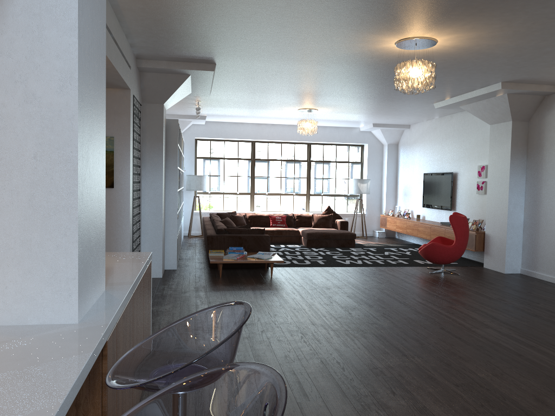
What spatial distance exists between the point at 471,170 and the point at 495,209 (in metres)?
1.47

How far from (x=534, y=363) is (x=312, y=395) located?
78.6 inches

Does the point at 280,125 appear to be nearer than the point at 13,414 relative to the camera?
No

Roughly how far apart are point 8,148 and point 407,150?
11600 mm

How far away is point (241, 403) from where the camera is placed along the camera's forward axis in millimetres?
1169

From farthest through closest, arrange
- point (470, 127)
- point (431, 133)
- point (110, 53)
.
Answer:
point (431, 133)
point (470, 127)
point (110, 53)

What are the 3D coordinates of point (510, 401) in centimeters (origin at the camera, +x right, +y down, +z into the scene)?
(157, 131, 325)

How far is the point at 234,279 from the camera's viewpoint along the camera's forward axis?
7.11 meters

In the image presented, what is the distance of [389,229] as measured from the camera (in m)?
12.4

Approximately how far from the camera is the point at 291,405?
10.2 ft

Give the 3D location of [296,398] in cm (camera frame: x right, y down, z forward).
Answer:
(13, 128, 322)

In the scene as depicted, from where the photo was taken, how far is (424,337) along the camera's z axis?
15.0 ft

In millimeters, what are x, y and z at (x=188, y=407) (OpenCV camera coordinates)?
(-229, 511, 1233)

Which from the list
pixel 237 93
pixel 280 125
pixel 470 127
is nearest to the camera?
pixel 237 93

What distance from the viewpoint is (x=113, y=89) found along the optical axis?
563cm

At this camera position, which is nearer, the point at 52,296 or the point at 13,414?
the point at 13,414

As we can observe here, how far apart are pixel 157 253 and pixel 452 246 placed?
463cm

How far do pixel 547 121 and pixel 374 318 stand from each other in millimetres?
4727

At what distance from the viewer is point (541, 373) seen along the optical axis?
376cm

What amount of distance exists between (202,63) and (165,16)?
179cm

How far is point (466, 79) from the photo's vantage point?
694cm

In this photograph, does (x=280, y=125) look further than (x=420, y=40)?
Yes

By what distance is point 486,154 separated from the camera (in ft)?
29.9
